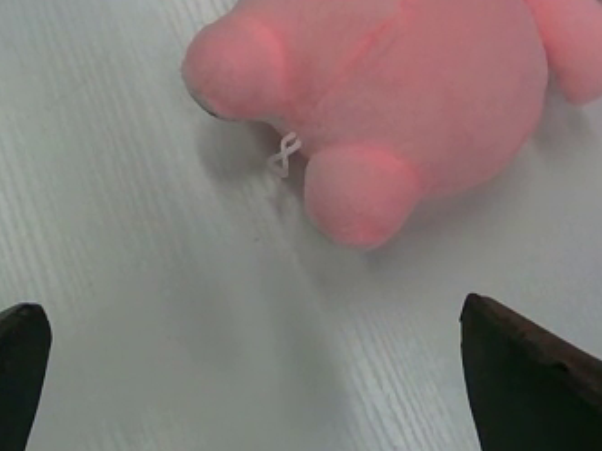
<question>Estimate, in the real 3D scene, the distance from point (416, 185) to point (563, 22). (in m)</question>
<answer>Roughly 0.080 m.</answer>
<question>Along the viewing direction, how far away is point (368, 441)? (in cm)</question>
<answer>Roughly 28.8 cm.</answer>
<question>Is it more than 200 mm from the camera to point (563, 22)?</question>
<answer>Yes.</answer>
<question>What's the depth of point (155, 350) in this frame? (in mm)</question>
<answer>Roughly 289 mm.</answer>
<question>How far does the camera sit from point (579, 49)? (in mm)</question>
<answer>Roughly 256 mm.</answer>
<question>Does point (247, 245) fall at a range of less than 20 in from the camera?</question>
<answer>Yes.</answer>
